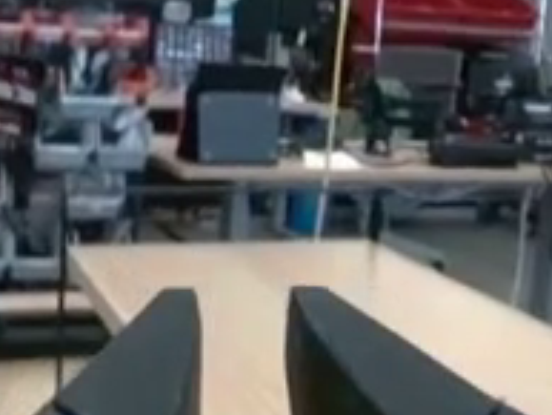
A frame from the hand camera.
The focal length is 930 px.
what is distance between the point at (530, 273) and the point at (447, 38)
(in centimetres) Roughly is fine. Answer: 162 centimetres
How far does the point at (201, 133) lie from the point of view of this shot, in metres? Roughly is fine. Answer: Looks like 2.41 metres.
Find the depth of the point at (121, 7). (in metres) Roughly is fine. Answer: Looks like 2.41 metres.
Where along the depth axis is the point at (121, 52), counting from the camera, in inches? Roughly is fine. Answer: That's 94 inches.
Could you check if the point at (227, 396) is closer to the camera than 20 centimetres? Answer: no
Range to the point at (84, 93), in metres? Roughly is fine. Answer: Roughly 2.33 metres from the viewpoint.
